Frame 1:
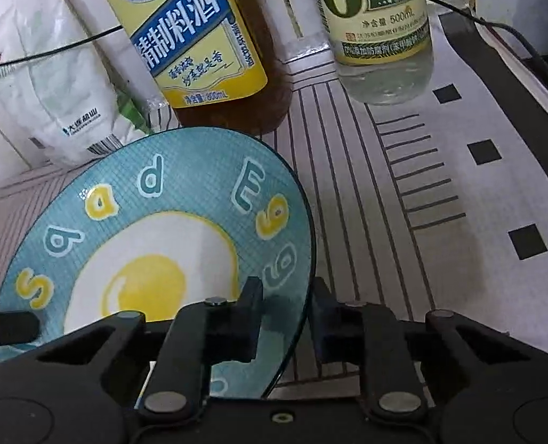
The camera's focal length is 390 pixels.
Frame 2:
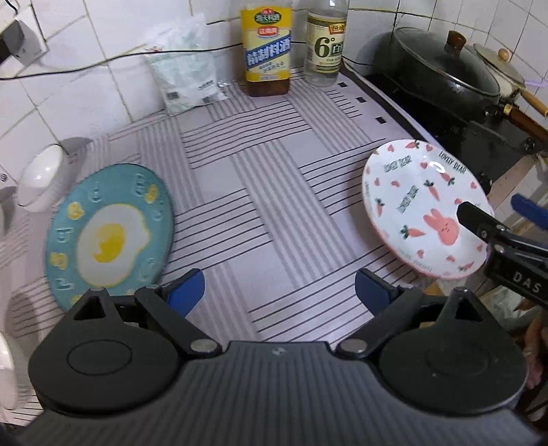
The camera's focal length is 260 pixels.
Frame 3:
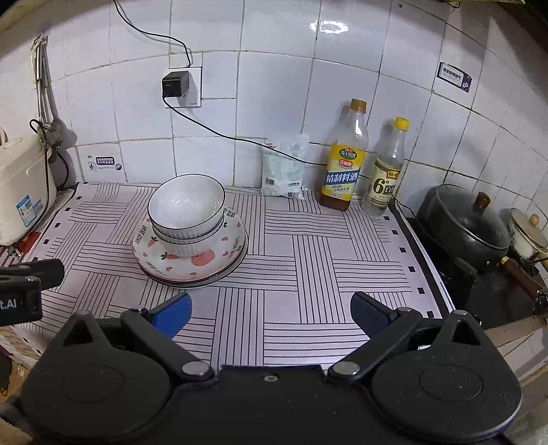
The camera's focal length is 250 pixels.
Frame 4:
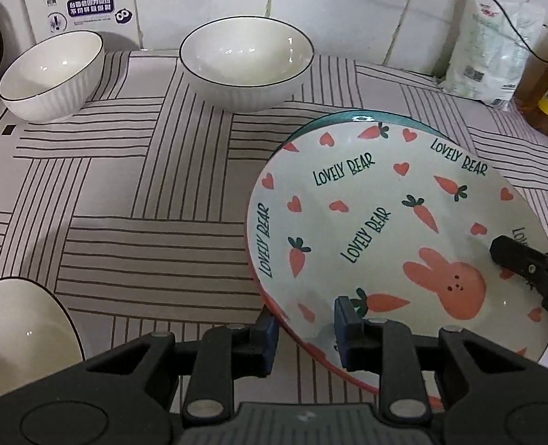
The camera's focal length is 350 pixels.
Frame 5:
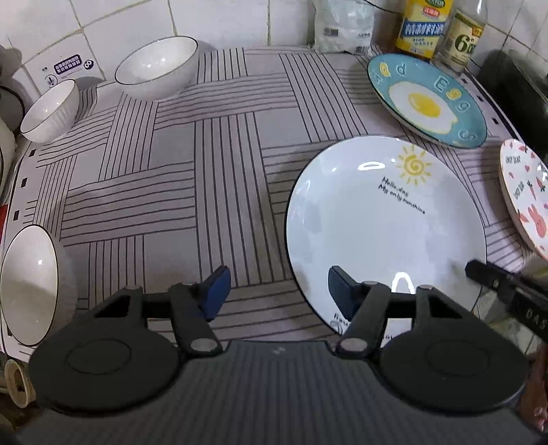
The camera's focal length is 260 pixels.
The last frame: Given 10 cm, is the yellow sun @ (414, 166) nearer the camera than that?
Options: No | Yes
No

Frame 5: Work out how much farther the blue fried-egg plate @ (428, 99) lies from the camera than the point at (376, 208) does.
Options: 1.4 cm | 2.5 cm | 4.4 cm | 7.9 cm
7.9 cm

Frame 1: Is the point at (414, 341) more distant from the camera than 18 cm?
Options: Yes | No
No

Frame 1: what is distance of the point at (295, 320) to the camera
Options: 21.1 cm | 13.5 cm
13.5 cm

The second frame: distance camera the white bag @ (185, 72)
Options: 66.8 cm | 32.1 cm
32.1 cm

